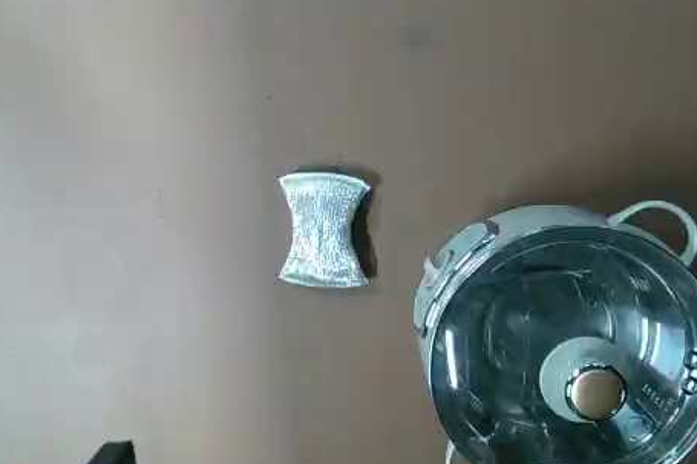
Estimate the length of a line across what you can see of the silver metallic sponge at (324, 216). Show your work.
Real span ≈ 11.9 cm
Opposite edges: (324, 172), (324, 287)
Apparent span = 287 − 172 = 115 px
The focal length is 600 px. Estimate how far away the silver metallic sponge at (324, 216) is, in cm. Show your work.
Depth = focal length × real span ÷ apparent span = 600 × 11.9 ÷ 115 = 62.1 cm
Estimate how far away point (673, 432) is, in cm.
49.7
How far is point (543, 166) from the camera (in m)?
0.596
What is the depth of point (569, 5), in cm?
57.2
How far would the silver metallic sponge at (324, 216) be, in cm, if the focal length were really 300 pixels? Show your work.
Depth = focal length × real span ÷ apparent span = 300 × 11.9 ÷ 115 = 31.0 cm
